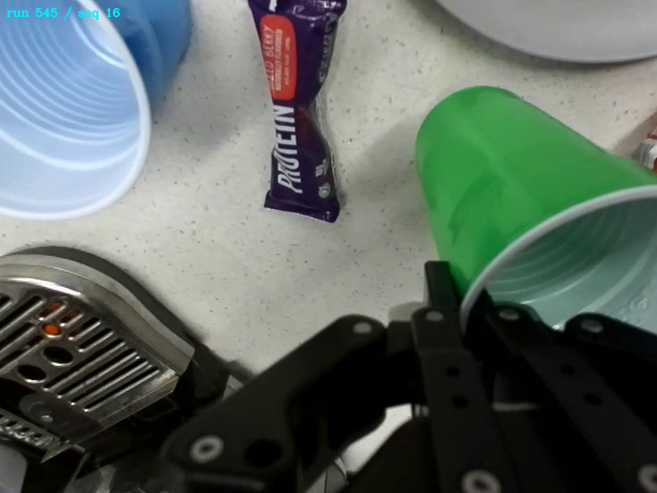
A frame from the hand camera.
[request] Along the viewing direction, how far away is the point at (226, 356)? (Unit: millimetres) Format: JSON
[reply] {"answer_mm": 416}
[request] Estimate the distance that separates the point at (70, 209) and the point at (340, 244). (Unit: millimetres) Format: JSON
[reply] {"answer_mm": 186}
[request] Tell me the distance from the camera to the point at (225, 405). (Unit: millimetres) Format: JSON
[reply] {"answer_mm": 96}
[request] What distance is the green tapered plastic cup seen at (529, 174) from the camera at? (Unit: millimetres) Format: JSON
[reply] {"answer_mm": 140}
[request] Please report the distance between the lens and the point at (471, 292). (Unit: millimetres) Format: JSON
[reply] {"answer_mm": 134}
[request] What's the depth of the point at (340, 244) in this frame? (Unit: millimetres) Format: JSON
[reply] {"answer_mm": 339}
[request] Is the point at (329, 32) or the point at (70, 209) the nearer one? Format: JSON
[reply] {"answer": "point at (70, 209)"}
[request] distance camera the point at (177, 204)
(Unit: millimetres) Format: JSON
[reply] {"answer_mm": 323}
